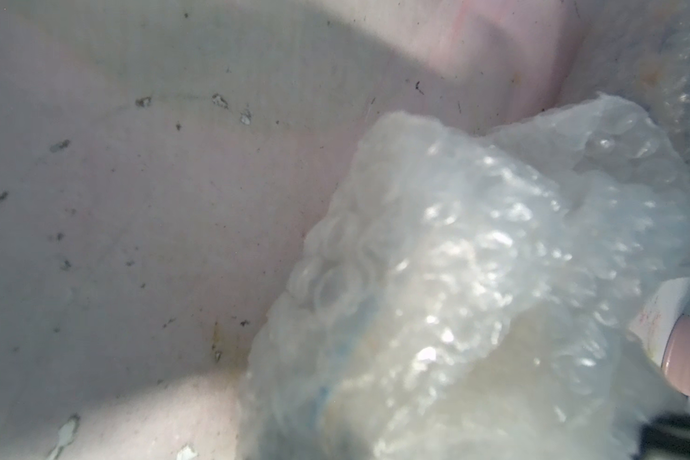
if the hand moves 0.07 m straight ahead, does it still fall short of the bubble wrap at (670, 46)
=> yes
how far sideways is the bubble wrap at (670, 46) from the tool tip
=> right by 16.4 cm
